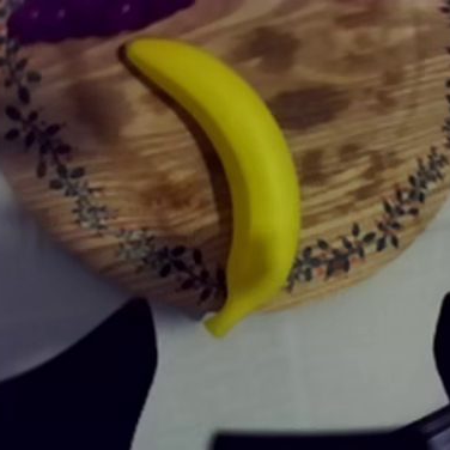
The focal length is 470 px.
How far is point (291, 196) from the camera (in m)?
0.235
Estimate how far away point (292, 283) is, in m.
0.273
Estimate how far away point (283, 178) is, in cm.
23.1
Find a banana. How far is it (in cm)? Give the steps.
Position in the image: (248, 180)
Edge pixels: (190, 44), (266, 302)
Size in the image = √((266 − 190)² + (302 − 44)²) = 269 px
Actual size ≈ 14.2 cm
Distance = focal length × actual size ÷ size in the image = 470 × 14.2 ÷ 269 = 24.8 cm
